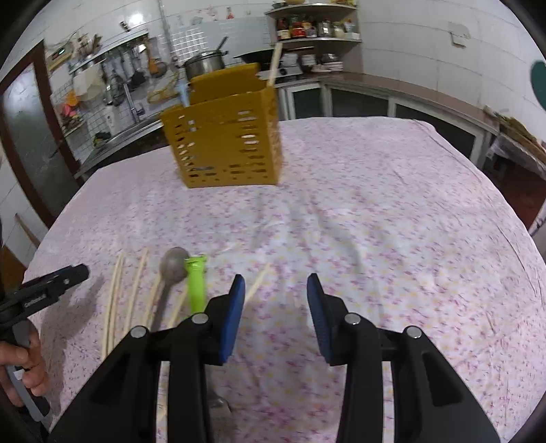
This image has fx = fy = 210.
Input: which is nearer, the point at (295, 152) or the point at (229, 303)
Output: point at (229, 303)
Input: I need to know which is nearer the camera, the point at (123, 117) or the point at (170, 322).
Output: point at (170, 322)
Input: What distance separates the point at (370, 211) from the point at (295, 152), in mm? No need to be exact.
Output: 178
Input: Need to know how much deeper the point at (370, 211) is than the point at (317, 359). I need it in mm. No need to be exact.
Output: 97
